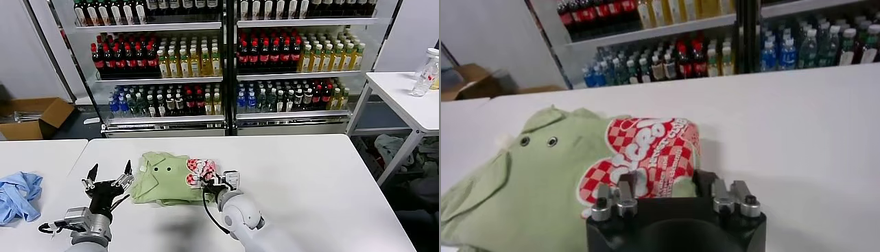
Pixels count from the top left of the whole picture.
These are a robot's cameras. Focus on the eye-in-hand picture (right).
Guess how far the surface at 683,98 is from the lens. 36.8 cm.
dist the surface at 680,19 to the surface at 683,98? 79.4 cm.
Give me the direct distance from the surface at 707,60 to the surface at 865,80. 86.3 cm.
